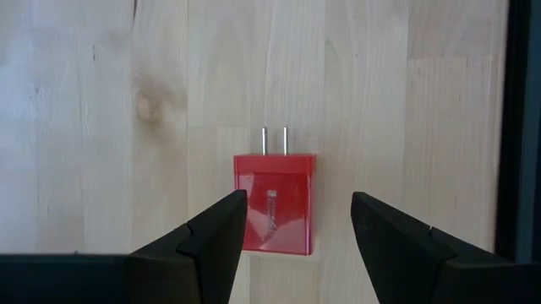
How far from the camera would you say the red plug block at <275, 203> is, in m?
~0.151m
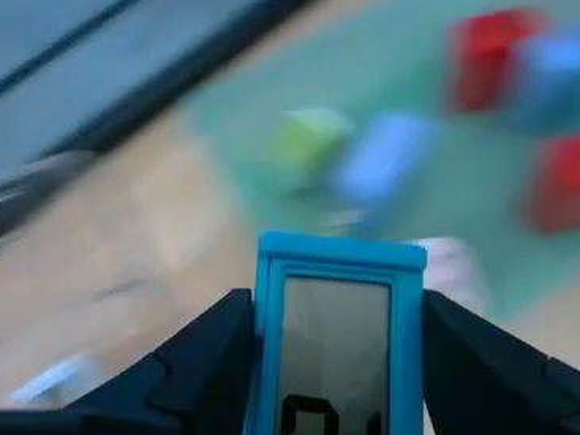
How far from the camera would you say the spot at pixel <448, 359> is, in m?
~0.085m
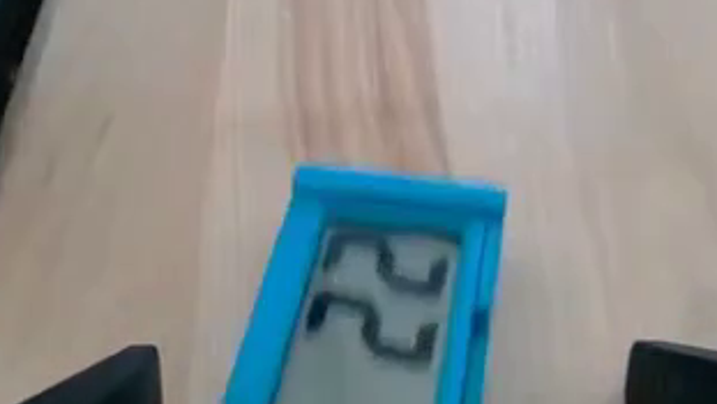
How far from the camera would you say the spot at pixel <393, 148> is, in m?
~0.150m
